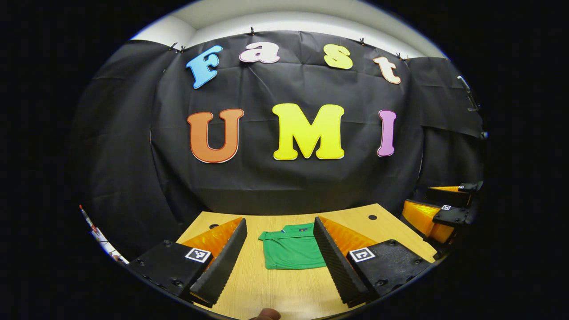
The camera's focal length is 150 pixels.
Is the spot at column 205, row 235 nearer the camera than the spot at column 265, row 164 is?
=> Yes
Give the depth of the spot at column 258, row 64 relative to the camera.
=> ~55.4 cm
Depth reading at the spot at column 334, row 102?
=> ~58.0 cm
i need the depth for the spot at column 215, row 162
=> ~62.1 cm
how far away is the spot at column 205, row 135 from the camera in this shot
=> ~60.5 cm
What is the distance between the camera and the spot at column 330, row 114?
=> ~59.1 cm
